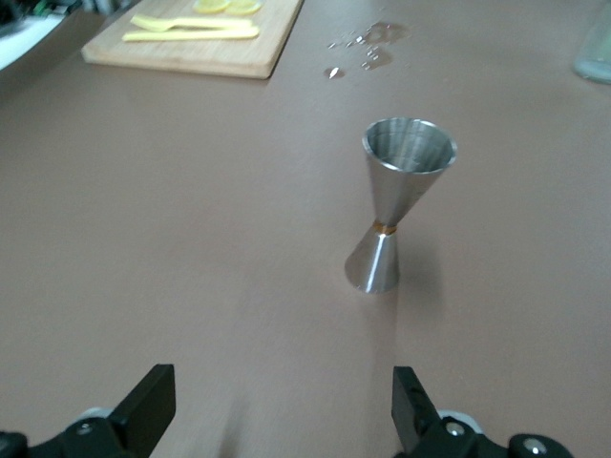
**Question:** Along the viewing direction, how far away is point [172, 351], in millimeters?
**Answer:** Roughly 231 mm from the viewpoint.

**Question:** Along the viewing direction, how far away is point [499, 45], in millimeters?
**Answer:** Roughly 557 mm from the viewpoint.

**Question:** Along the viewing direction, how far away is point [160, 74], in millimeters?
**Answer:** Roughly 459 mm from the viewpoint.

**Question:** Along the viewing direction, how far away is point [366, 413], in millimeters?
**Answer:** Roughly 211 mm from the viewpoint.

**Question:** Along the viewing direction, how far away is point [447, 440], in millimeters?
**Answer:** Roughly 99 mm from the viewpoint.

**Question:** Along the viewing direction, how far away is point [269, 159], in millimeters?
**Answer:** Roughly 357 mm from the viewpoint.

